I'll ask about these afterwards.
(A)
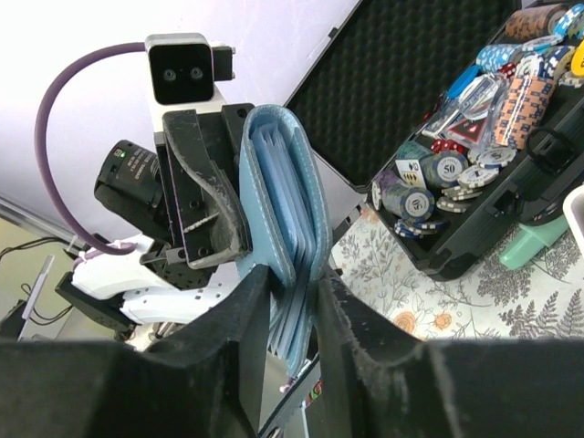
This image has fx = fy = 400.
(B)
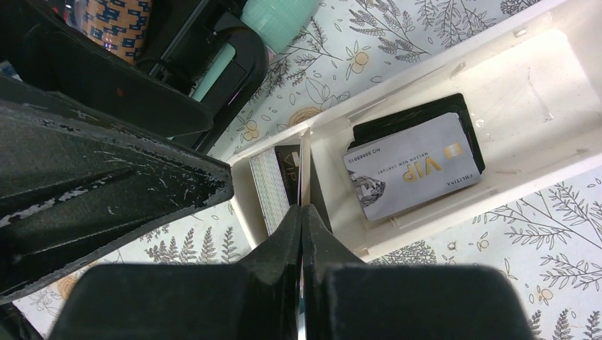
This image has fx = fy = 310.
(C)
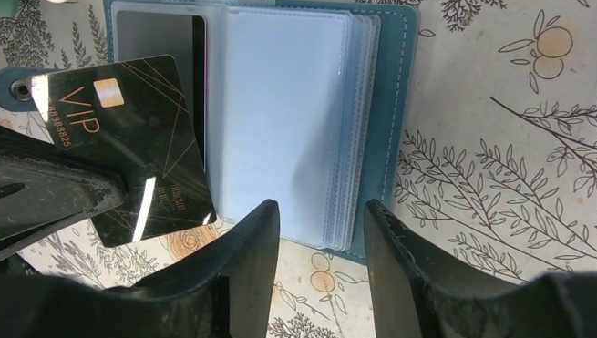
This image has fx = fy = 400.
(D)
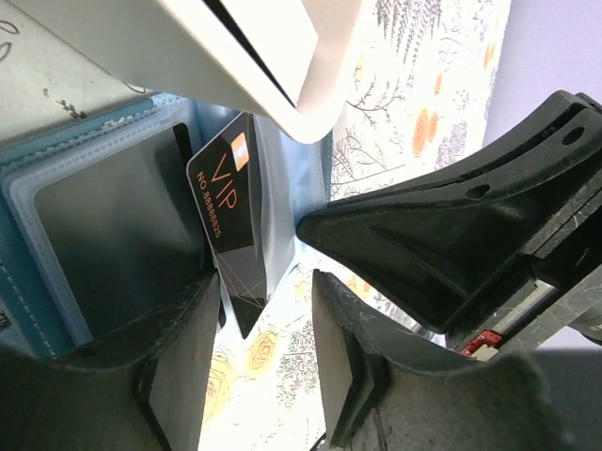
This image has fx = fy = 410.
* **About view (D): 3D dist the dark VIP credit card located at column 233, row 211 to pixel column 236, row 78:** 0.077 m
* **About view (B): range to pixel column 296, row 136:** 0.207 m
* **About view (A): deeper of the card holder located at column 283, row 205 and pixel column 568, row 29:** Pixel column 568, row 29
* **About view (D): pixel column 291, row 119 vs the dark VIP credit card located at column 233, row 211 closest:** Pixel column 291, row 119
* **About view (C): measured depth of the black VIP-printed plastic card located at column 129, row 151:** 0.173 m
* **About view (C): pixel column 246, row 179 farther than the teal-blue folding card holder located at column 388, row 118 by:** 0.031 m
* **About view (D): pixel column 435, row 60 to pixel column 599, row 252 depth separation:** 0.211 m
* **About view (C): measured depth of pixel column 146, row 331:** 0.049 m
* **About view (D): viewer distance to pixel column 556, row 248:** 0.154 m
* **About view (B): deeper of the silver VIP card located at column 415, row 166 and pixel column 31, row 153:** The silver VIP card located at column 415, row 166
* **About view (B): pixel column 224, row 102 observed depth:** 0.210 m
